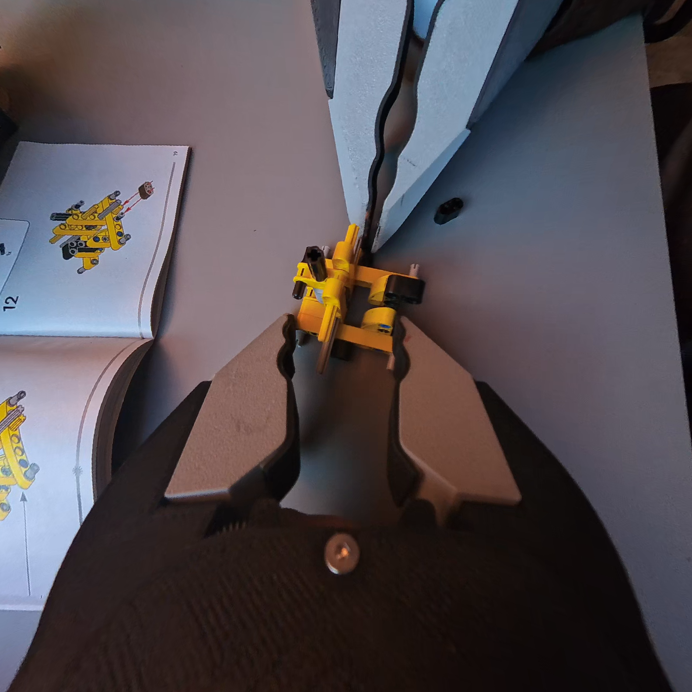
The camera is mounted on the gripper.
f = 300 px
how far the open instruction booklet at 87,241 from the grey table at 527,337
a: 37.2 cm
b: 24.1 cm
b: 24.1 cm
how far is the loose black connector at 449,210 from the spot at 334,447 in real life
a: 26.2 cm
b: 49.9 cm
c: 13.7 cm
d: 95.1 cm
c: 13.7 cm
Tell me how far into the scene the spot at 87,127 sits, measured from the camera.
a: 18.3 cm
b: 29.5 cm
a: 18.3 cm
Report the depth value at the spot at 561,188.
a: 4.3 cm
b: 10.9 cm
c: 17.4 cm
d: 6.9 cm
c: 17.4 cm
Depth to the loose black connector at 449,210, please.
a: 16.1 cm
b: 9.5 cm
a: 16.1 cm
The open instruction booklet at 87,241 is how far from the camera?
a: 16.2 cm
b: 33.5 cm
a: 16.2 cm
